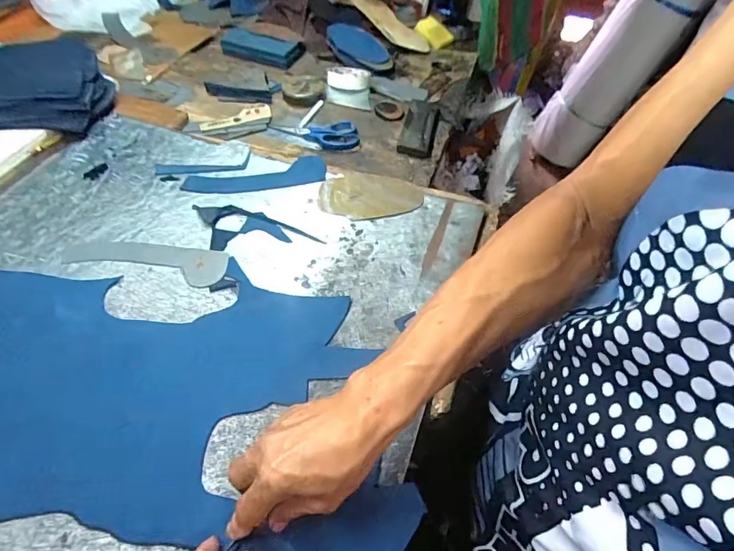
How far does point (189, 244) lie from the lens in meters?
0.568

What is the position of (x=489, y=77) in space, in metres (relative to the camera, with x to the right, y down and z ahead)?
(0.296, -0.479, 1.077)

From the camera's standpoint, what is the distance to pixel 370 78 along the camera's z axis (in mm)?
894

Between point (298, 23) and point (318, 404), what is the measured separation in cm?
94.6

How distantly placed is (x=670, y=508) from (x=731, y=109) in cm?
19.2

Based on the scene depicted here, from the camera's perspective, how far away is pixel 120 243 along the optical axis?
56.5 centimetres

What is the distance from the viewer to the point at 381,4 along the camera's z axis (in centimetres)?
105.5

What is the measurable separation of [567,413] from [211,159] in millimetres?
584

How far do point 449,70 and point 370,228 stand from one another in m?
0.569

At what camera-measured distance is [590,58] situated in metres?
1.933

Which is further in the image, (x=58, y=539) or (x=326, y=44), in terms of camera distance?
(x=326, y=44)

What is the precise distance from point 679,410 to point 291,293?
1.276 ft

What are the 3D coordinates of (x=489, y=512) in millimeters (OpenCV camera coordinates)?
(131, 252, 475)

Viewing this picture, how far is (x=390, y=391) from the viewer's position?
323mm

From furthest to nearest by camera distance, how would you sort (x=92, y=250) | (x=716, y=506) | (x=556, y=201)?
(x=92, y=250) → (x=556, y=201) → (x=716, y=506)

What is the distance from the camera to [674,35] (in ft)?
5.761

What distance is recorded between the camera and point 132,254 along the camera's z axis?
1.821ft

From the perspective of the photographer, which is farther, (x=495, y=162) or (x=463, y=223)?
(x=495, y=162)

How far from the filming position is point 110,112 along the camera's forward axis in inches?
28.71

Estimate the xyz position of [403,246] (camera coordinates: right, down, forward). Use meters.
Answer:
(0.046, -0.038, 0.570)

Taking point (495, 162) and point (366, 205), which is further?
point (495, 162)

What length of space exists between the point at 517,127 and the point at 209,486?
1037 millimetres

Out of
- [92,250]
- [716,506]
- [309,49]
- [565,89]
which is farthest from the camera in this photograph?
[565,89]
